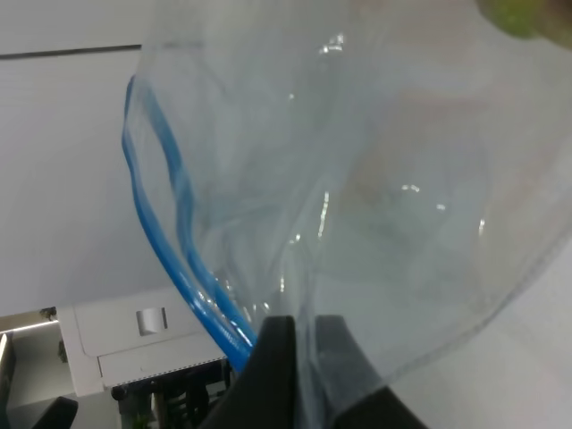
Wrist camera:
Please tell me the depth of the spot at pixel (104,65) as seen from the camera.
774 mm
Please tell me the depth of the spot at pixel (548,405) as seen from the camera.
232 mm
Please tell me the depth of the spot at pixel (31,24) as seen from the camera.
715 mm
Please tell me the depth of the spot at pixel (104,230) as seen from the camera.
919 mm
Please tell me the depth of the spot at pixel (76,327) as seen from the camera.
1541 mm
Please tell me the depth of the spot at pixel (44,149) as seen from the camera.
821 mm
